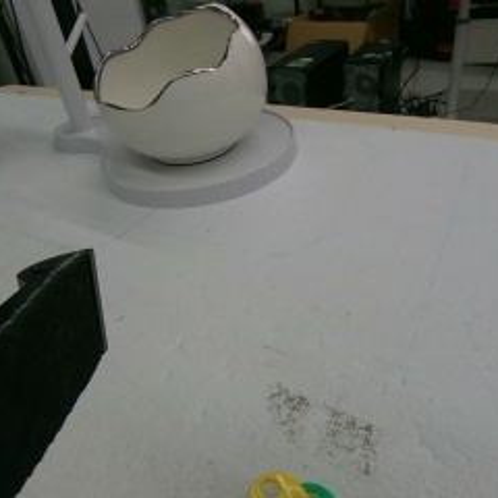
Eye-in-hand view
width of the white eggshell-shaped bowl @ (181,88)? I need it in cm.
About 12.2cm across.
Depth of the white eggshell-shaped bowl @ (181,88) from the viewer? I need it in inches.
Looks like 11.6in.
